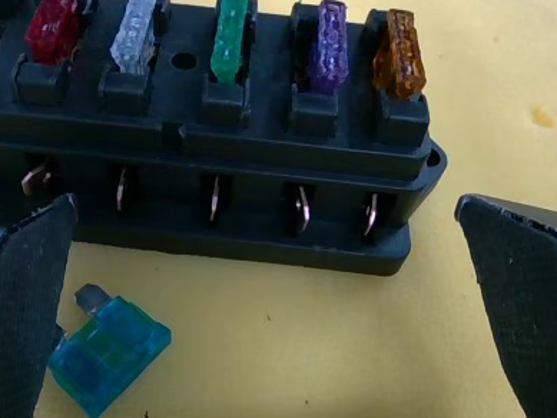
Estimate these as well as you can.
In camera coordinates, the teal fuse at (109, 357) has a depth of 0.10 meters.
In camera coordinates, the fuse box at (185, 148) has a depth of 0.10 meters.
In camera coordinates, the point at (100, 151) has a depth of 0.10 meters.
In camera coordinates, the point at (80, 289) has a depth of 0.11 meters.
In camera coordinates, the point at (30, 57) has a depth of 0.10 meters.
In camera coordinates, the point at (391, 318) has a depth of 0.12 meters.
